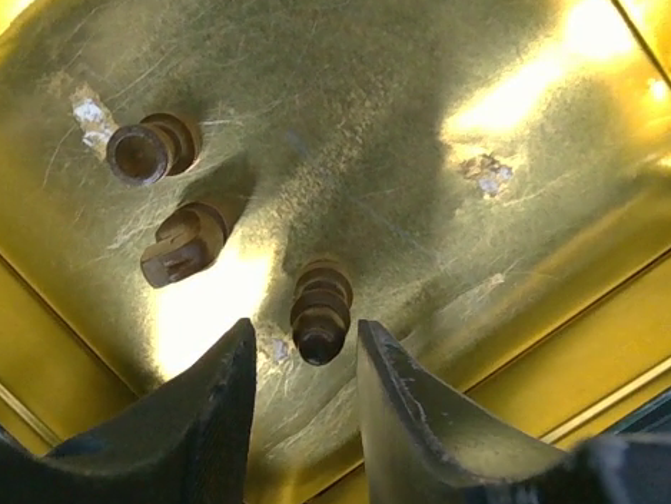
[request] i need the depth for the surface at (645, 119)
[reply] 16 centimetres.
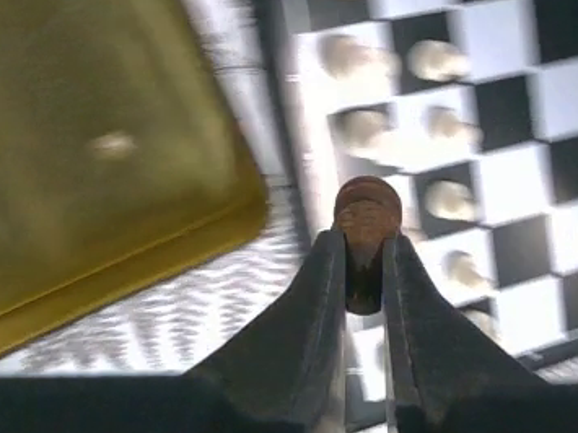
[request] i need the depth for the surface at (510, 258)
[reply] 30 centimetres.
